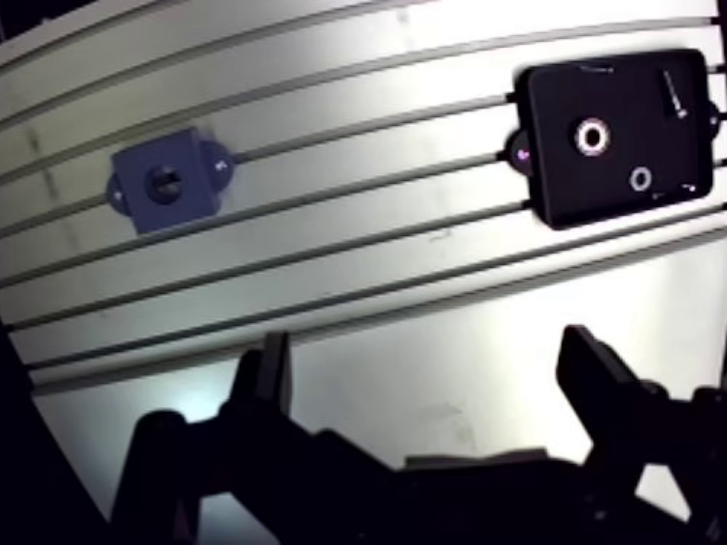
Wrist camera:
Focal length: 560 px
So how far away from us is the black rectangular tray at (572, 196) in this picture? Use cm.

49.3 cm or so.

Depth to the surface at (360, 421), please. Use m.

Maybe 0.568 m.

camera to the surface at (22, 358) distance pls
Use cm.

It's roughly 51.8 cm from the lens.

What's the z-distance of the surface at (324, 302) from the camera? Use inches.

Estimated at 20.6 in.

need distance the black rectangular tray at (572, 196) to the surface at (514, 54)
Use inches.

Approximately 5.6 in.

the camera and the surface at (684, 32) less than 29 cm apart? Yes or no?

No.

